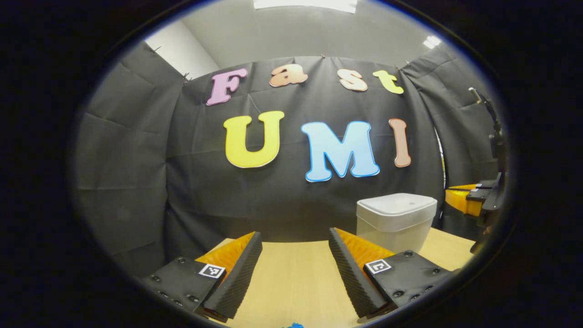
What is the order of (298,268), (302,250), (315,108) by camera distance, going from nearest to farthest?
(298,268) → (302,250) → (315,108)

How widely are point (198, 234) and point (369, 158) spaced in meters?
1.14

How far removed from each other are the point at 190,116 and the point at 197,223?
77.8cm

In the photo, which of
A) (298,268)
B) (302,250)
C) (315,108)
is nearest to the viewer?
(298,268)

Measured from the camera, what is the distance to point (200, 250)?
0.70m

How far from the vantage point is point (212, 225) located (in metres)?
0.71

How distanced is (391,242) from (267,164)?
0.64 metres

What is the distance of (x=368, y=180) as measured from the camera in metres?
0.69

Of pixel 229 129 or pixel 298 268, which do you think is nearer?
pixel 298 268

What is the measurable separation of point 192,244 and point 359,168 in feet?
3.87

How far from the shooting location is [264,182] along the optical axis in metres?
0.72

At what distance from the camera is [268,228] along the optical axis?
70.7cm

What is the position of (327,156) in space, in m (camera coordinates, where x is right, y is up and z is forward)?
(0.188, 0.066, 0.697)

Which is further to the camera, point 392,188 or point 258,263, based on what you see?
point 392,188

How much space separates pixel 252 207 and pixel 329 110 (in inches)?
28.53

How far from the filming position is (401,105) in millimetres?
730

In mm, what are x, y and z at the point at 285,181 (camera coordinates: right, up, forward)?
(-21, -77, 716)

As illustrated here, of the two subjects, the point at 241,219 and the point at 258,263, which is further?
the point at 241,219

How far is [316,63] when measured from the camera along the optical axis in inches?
29.55

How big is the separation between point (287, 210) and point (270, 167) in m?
0.26

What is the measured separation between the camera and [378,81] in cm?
73.8

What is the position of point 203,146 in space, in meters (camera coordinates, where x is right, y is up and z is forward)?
(-0.496, 0.139, 0.725)

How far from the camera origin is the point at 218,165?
71.9 centimetres
